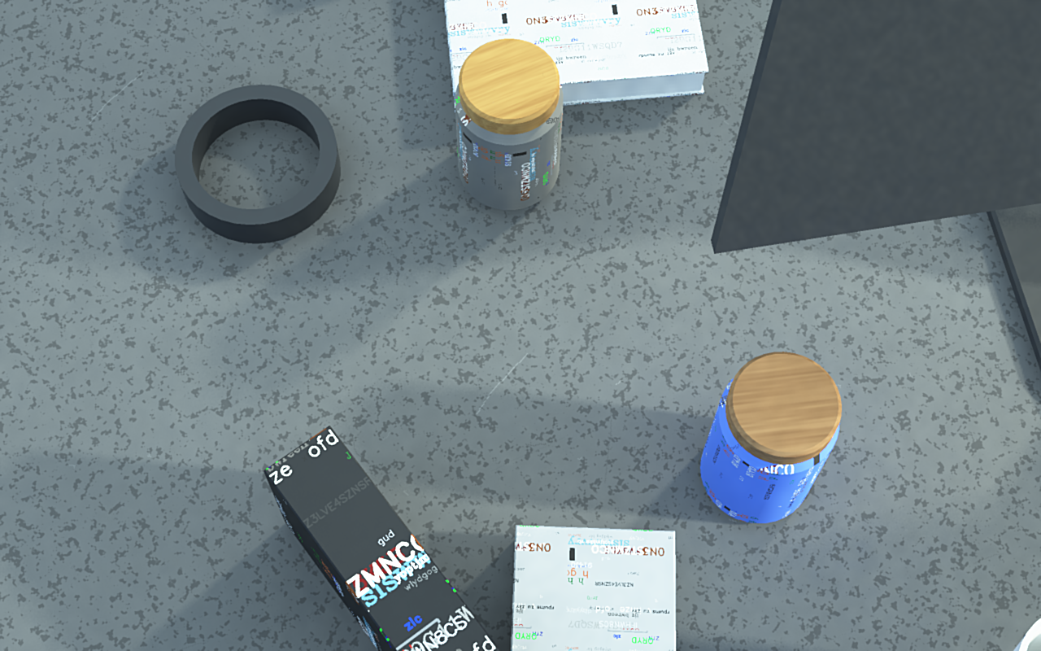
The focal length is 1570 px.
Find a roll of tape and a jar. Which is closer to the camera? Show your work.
Roll of tape: at (239, 113), depth ≈ 95.8 cm
Jar: at (508, 124), depth ≈ 85.5 cm
Comparison: 85.5 < 95.8
Closer to the camera: jar
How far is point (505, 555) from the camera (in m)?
0.856
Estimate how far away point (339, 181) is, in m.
0.952
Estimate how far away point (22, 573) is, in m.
0.850
